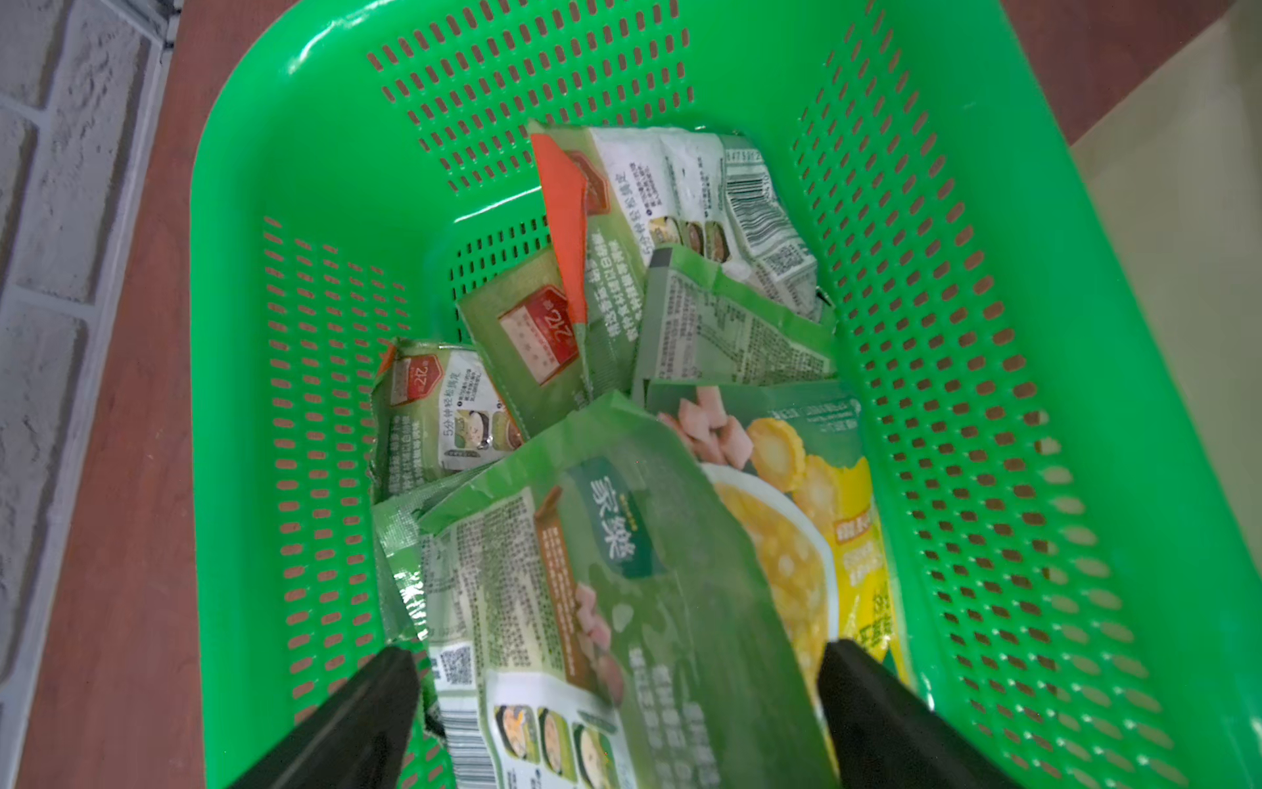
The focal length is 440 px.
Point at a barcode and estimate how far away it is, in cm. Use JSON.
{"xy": [760, 215], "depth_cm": 19.2}
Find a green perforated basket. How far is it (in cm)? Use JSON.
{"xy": [1080, 584], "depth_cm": 11.5}
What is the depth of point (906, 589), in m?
0.18
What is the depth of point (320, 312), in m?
0.19
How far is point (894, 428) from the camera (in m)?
0.17
